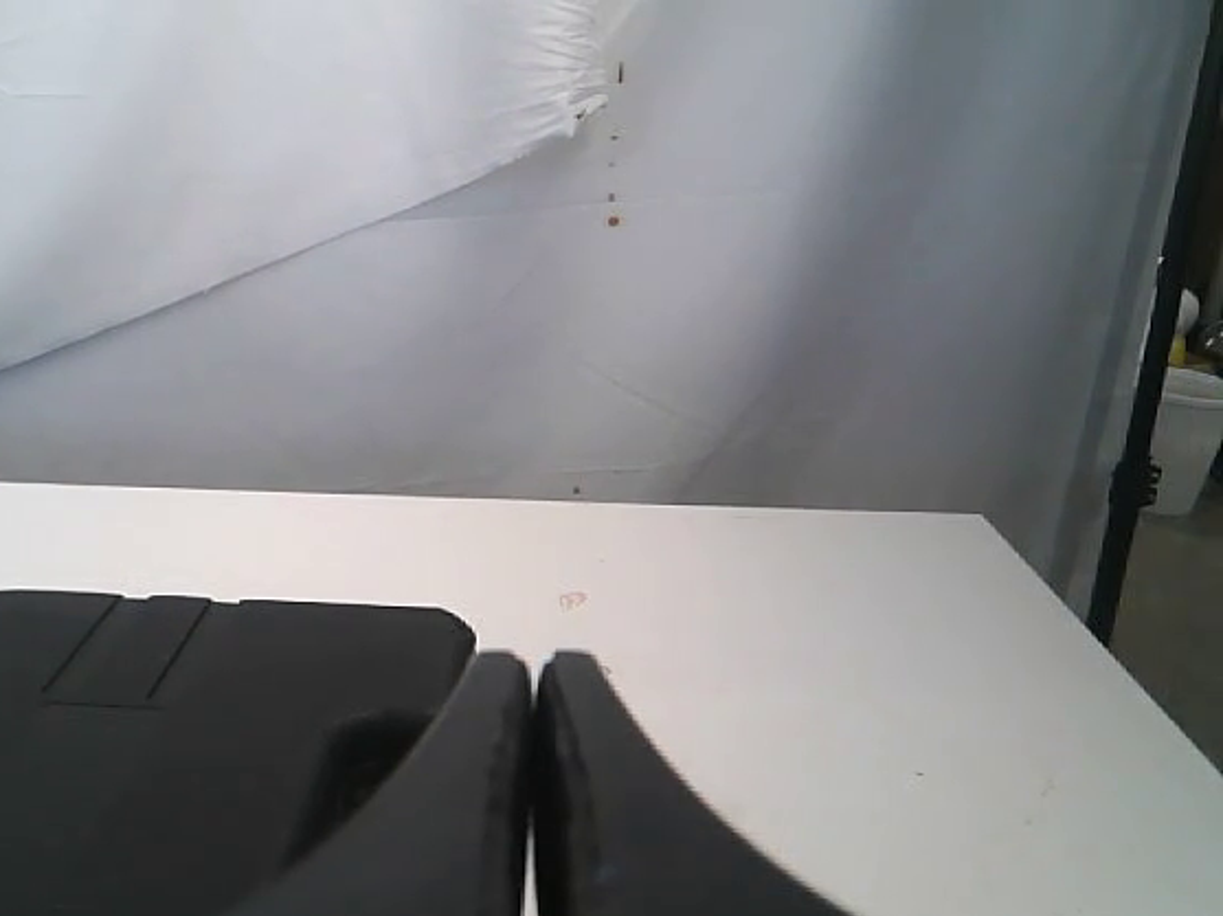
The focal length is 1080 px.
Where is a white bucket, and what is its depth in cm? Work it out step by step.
Pixel: (1191, 407)
Endpoints: (1171, 514), (1202, 375)
Size in the image = √((1202 - 1171)² + (514 - 375)²) = 142 px
Actual size ≈ 32.2 cm
Depth = focal length · actual size / size in the image = 1080 · 32.2 / 142 = 244.9 cm
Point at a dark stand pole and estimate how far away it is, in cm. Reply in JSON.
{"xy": [1138, 473], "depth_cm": 94.5}
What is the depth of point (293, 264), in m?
0.929
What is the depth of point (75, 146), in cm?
88.1
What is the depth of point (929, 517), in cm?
71.3
